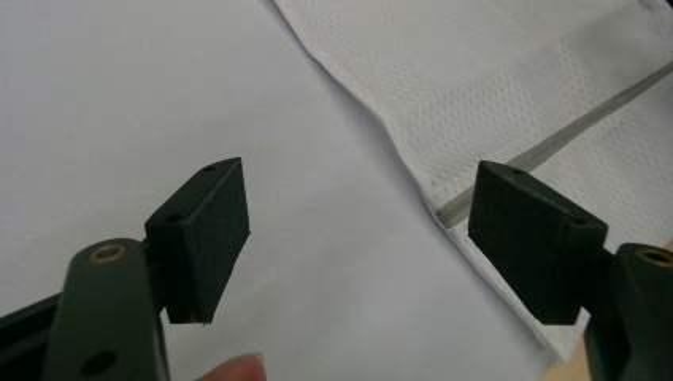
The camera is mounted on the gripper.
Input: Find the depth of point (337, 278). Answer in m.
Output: 0.165 m
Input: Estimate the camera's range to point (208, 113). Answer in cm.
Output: 19.2 cm
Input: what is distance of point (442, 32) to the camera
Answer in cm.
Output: 27.4 cm
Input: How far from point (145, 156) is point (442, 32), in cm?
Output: 23.4 cm
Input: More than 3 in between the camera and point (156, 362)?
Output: No
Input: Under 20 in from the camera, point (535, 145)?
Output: Yes
